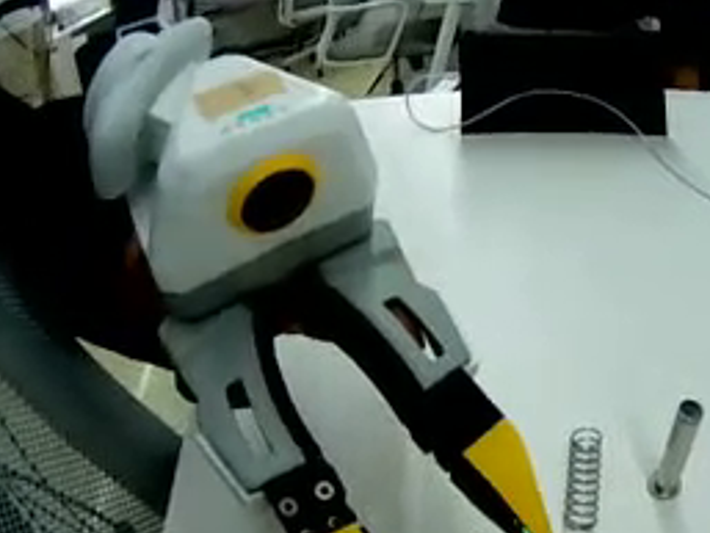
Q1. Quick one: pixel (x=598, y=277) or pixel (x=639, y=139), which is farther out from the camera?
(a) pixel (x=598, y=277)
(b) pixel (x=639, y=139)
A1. (b)

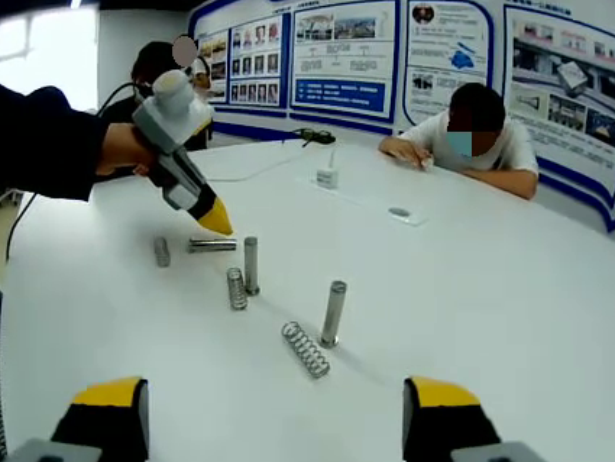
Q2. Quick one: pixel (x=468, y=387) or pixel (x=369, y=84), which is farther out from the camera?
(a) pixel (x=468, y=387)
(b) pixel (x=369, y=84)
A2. (b)

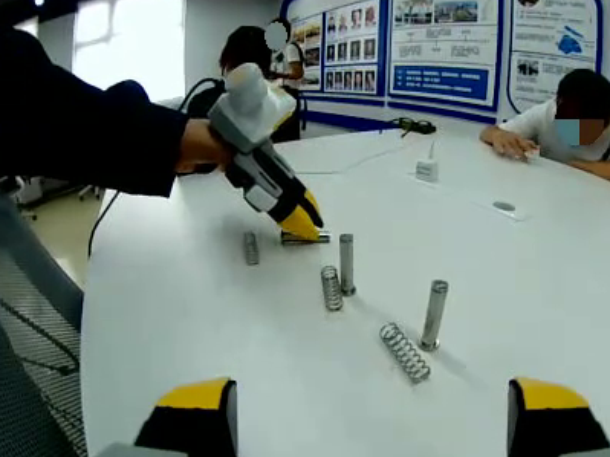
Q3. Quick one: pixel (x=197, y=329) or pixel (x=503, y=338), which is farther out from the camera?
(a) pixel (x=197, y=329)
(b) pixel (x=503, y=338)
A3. (a)

